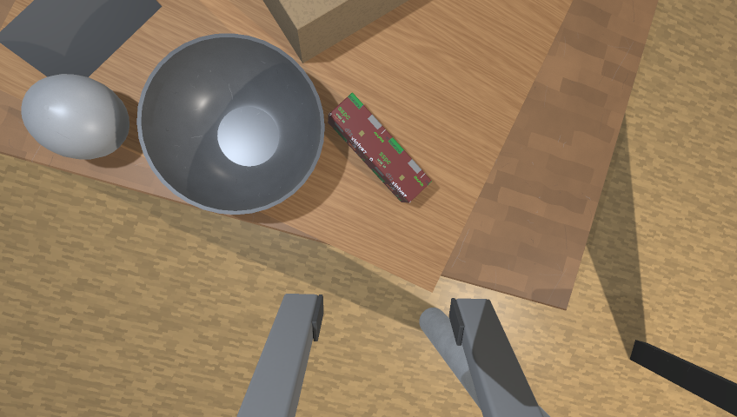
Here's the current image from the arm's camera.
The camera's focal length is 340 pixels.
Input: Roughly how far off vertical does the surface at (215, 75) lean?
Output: 36°
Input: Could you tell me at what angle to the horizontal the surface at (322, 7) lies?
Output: 1°
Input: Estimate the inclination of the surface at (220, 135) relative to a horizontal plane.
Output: 2°
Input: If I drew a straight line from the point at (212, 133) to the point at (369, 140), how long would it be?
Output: 14.7 centimeters
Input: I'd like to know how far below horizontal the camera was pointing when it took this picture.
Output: 82°
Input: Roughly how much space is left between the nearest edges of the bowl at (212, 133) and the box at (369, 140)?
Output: 1.0 centimeters
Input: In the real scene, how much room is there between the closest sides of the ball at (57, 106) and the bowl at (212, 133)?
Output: 2.5 centimeters
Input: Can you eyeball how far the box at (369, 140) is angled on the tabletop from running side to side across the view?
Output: 47°
